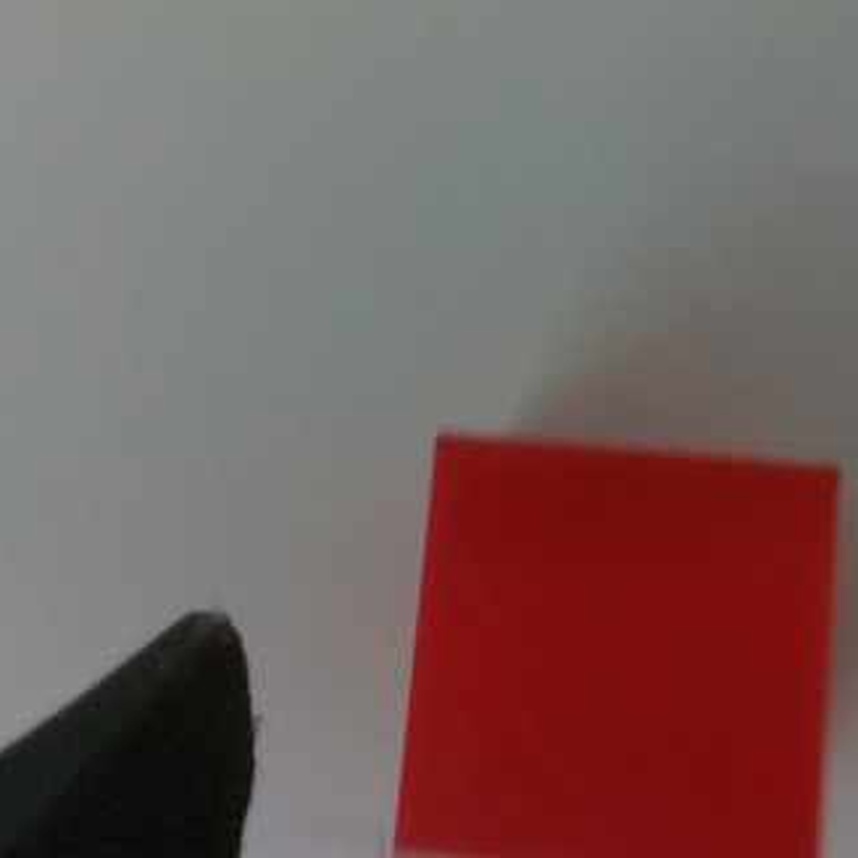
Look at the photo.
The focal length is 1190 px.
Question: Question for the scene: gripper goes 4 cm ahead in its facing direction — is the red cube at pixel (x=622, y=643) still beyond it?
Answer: nope

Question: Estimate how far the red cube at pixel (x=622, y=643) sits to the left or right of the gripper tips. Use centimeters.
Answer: It comes to 0.3 cm right.

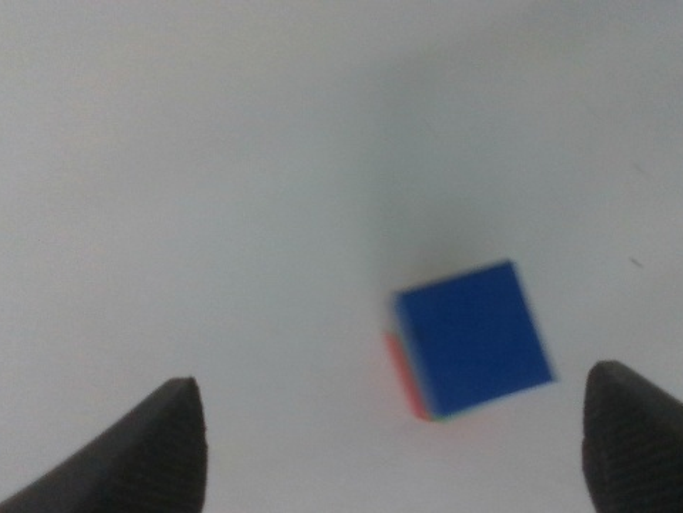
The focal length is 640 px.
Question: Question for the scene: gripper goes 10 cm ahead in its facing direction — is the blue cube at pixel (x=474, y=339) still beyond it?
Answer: yep

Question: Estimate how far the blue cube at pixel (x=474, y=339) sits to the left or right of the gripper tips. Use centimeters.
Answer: It comes to 3.6 cm right.

